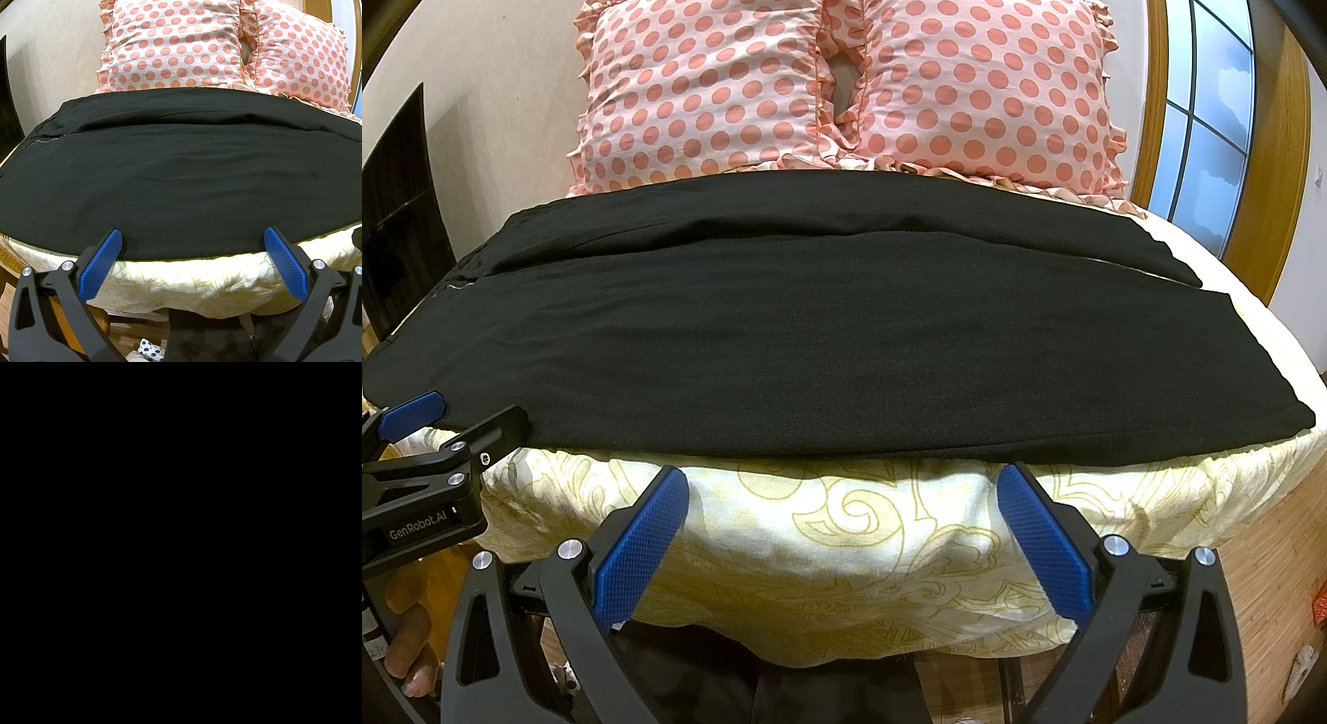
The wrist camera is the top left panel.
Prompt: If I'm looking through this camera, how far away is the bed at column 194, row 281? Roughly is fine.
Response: roughly 0.08 m

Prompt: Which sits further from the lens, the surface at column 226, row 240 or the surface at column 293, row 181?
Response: the surface at column 293, row 181

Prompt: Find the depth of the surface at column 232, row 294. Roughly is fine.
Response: roughly 0.09 m

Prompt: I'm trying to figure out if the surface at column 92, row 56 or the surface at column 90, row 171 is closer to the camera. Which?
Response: the surface at column 90, row 171

